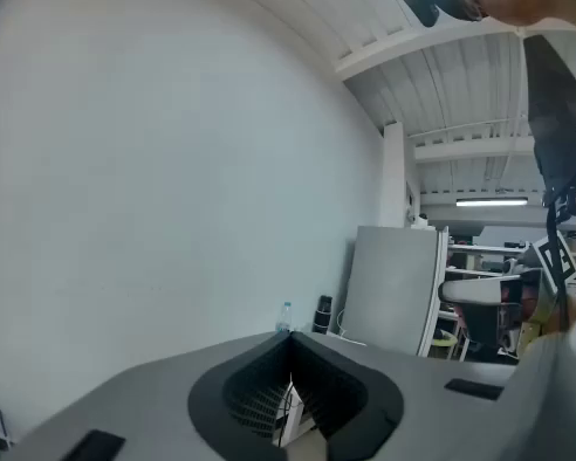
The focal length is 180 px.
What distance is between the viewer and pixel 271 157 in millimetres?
787

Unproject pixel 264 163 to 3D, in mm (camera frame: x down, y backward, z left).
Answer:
(-300, -762, 107)

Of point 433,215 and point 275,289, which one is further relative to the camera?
point 433,215

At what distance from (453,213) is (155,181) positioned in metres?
4.740

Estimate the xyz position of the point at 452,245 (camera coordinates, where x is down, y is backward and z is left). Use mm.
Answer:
(234, -2561, -3070)

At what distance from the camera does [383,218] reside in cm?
163.0

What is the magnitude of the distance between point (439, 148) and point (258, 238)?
264.2cm

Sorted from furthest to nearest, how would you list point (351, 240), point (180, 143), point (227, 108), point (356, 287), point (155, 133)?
1. point (351, 240)
2. point (356, 287)
3. point (227, 108)
4. point (180, 143)
5. point (155, 133)

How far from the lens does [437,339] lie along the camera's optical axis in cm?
105.1

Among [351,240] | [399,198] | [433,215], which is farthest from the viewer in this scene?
[433,215]

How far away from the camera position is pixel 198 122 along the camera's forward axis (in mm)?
556

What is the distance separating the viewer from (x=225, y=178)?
644mm

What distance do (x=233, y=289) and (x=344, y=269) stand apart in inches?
33.14

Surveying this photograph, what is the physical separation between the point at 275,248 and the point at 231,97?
689mm

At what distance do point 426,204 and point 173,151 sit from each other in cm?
441.9

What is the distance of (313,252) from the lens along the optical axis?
988 millimetres

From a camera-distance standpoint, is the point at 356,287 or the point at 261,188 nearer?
the point at 261,188

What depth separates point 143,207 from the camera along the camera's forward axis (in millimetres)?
454

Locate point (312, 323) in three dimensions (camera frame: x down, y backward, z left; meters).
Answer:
(0.571, -0.992, -0.145)

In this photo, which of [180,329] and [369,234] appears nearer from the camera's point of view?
[180,329]

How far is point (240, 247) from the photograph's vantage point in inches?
27.31

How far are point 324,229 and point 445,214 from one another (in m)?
3.857

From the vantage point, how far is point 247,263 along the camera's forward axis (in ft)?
2.340
